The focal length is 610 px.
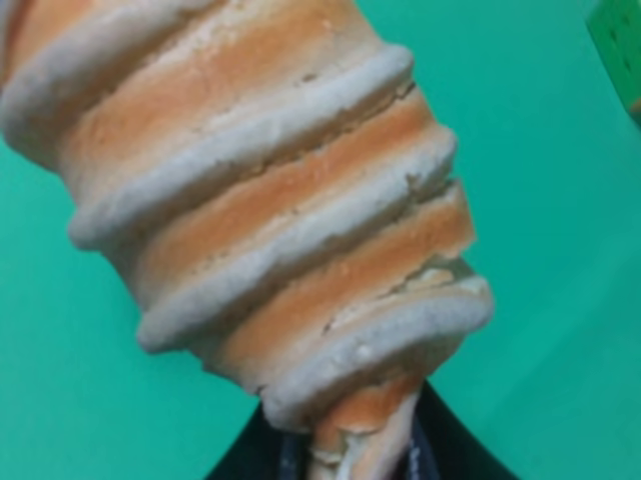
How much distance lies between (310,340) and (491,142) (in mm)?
285

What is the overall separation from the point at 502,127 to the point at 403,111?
274mm

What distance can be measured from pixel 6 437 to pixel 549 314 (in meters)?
0.30

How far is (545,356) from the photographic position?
33.3 centimetres

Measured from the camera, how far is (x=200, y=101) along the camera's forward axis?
3.38 inches

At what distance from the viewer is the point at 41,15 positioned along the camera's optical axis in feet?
0.28

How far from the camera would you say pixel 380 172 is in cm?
9.1

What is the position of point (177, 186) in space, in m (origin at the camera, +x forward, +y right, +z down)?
(0.084, -0.020, -0.008)

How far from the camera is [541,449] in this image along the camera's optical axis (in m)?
0.33

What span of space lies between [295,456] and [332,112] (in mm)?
53

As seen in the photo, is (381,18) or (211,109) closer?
(211,109)

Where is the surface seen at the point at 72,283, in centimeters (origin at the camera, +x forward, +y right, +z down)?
(33.6, -13.7, 2.3)

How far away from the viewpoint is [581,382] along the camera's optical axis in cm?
33.0

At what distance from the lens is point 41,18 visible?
0.09 meters

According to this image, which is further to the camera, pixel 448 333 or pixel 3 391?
pixel 3 391

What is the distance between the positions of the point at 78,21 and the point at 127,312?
0.27 metres

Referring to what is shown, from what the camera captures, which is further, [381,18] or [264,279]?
[381,18]

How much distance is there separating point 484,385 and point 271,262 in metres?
0.27

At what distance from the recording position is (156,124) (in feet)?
0.28

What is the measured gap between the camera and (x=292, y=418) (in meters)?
0.09

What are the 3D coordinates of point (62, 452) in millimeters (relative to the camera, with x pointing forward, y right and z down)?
(324, -137, 111)
